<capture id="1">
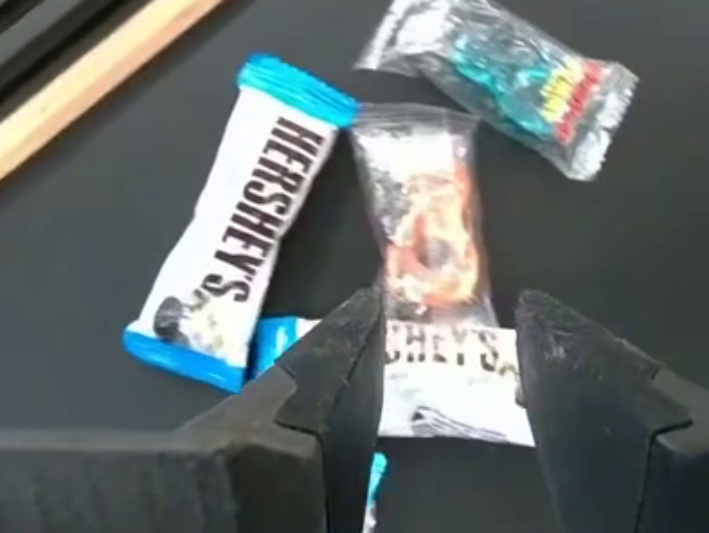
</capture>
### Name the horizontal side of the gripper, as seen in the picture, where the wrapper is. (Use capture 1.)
right

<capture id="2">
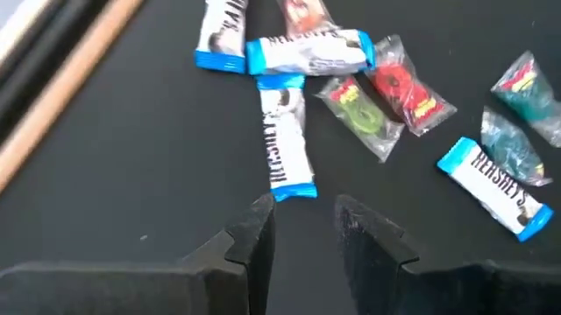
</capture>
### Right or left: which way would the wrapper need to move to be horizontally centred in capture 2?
left

